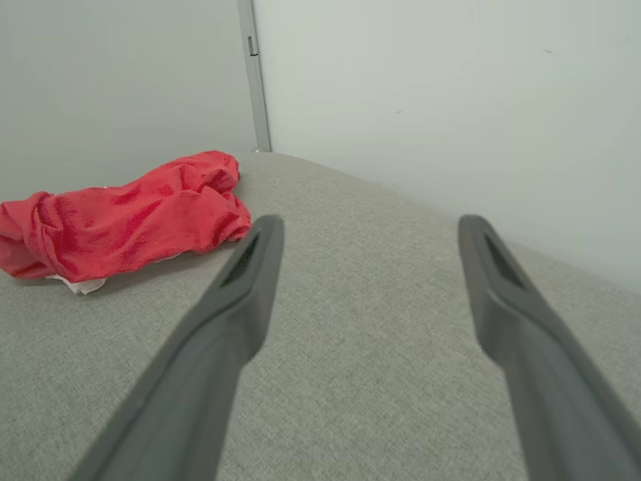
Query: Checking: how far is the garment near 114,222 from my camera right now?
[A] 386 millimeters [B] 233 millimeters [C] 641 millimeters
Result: [A] 386 millimeters
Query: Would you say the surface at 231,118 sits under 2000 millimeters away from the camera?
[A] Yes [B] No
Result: [A] Yes
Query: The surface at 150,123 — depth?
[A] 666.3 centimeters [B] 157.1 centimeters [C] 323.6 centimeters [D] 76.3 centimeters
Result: [D] 76.3 centimeters
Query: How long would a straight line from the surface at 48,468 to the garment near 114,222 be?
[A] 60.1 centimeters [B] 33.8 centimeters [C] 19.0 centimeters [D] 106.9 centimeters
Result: [C] 19.0 centimeters
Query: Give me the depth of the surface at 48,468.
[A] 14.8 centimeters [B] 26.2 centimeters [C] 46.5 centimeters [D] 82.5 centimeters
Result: [B] 26.2 centimeters
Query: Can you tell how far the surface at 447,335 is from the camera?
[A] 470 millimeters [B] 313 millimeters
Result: [B] 313 millimeters
